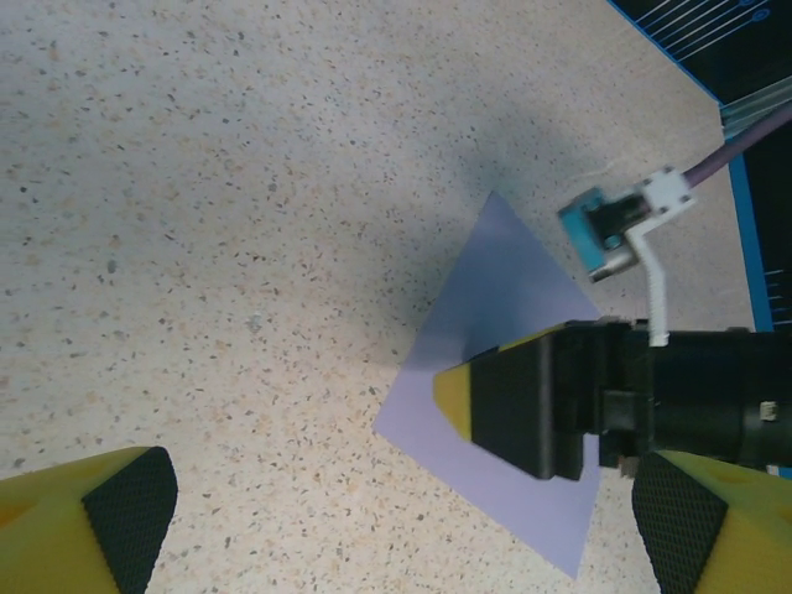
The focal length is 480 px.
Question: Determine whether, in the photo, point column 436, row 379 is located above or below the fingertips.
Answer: above

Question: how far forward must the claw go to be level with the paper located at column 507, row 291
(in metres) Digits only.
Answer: 0.238

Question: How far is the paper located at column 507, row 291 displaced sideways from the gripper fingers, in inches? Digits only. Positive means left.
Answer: -2.9

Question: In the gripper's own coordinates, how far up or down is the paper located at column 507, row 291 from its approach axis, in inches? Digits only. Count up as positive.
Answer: -3.1

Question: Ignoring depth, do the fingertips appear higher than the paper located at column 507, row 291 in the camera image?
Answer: no

